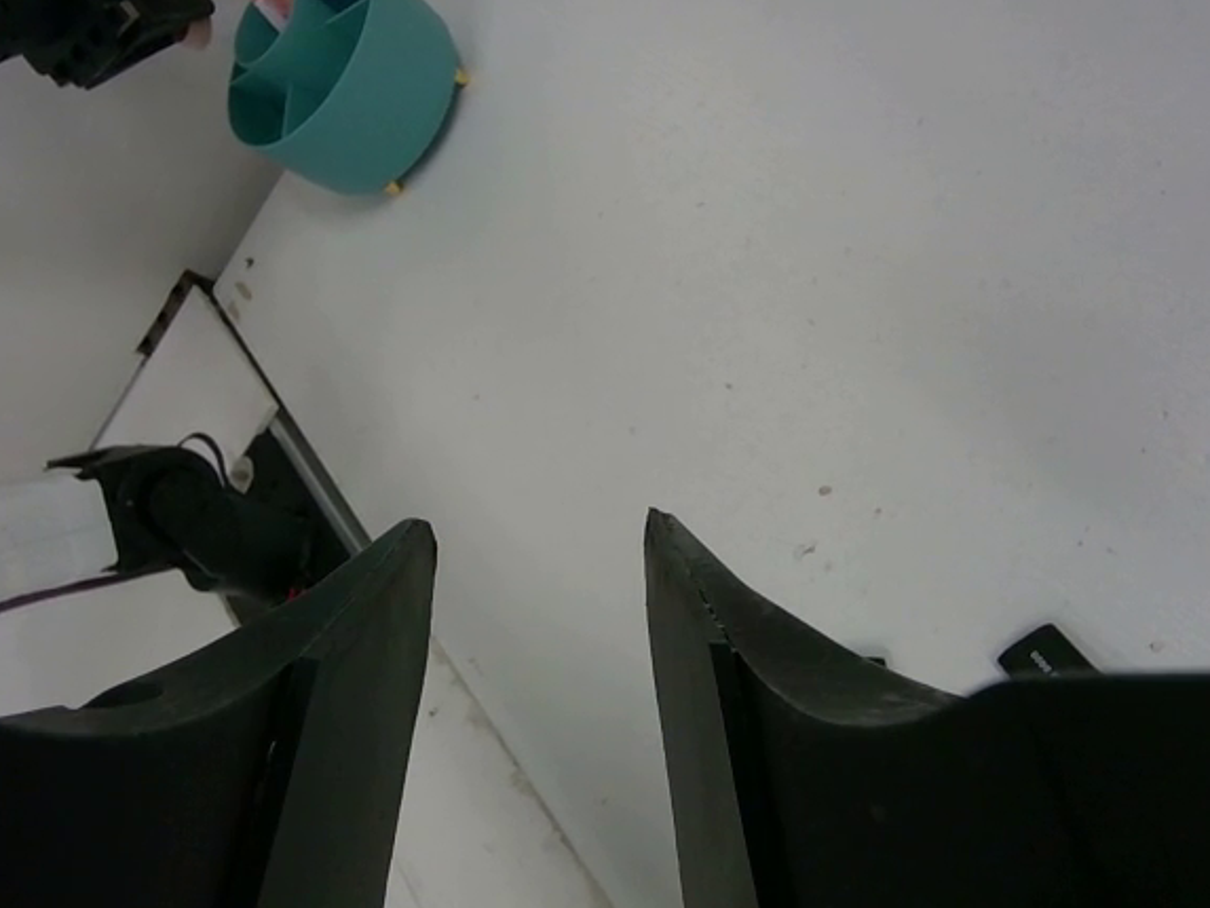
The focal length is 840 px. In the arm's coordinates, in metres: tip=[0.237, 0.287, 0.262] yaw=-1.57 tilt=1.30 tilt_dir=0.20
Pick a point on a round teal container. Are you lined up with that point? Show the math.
Round teal container: at (341, 93)
Spot straight below the gripper: (903, 644)
Offset right in the image ≈ -0.249 m
Offset up in the image ≈ 0.330 m
Image right, in the arm's axes = (cos(yaw), sin(yaw)) = (cos(-1.57), sin(-1.57)) = (0.001, -1.000)
Image up, in the arm's axes = (-sin(yaw), cos(yaw)) = (1.000, 0.001)
Move = offset right × image right + offset up × image up = -0.249 × (0.001, -1.000) + 0.330 × (1.000, 0.001) = (0.330, 0.249) m
New position = tip + move = (0.237, 0.287) + (0.330, 0.249) = (0.567, 0.536) m
Distance to move = √(0.330² + 0.249²) = 0.413 m
Lined up (within 0.02 m)? 0.413 ≥ 0.02, so no
